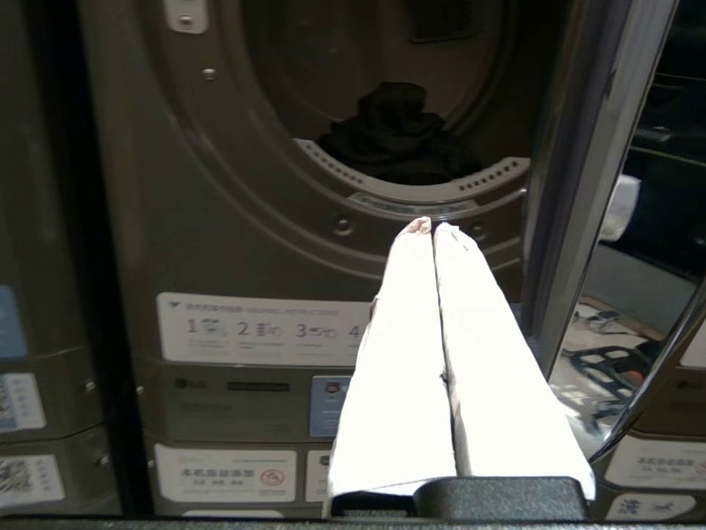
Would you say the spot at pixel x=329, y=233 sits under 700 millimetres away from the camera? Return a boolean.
True
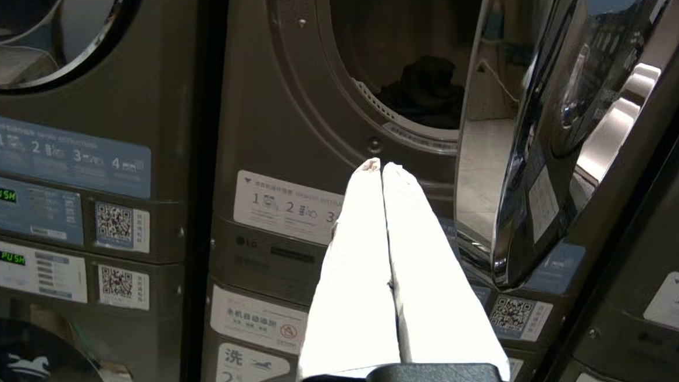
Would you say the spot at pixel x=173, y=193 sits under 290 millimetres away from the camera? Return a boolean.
False
